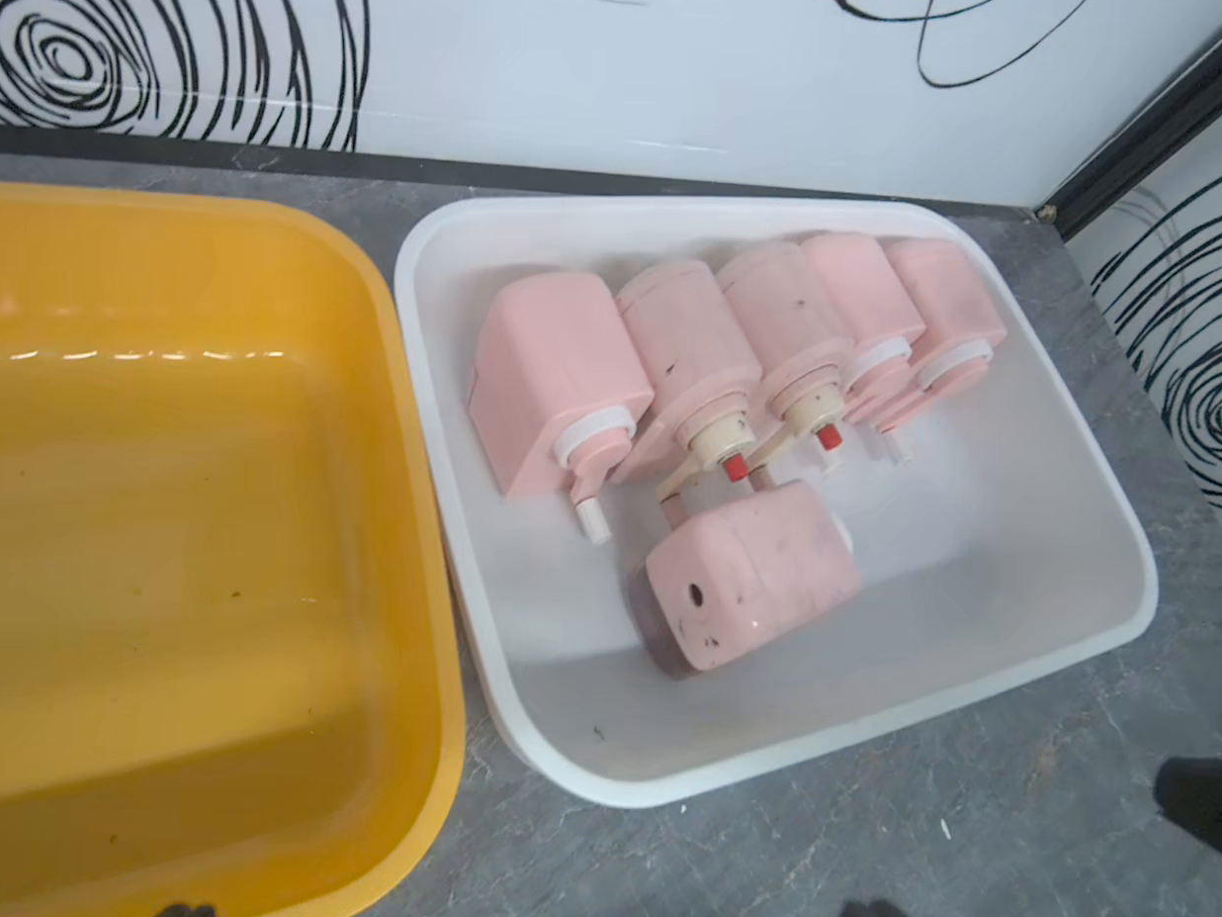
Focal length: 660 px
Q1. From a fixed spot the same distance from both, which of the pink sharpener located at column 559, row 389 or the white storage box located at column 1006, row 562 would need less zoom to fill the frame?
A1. The white storage box

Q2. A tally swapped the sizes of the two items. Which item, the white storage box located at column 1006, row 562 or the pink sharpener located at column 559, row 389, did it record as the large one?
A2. The pink sharpener

